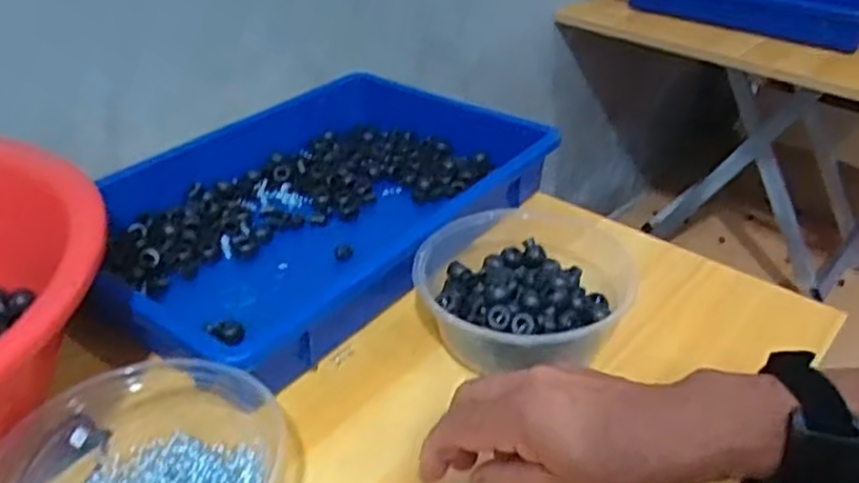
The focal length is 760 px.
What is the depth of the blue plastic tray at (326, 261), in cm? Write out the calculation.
Endpoints: (105, 321), (553, 130)
Real size ≈ 40.0 cm
Size in pixels = √((553 - 105)² + (321 - 130)²) = 487 px
Distance = focal length × real size / size in pixels = 760 × 40.0 / 487 = 62.4 cm
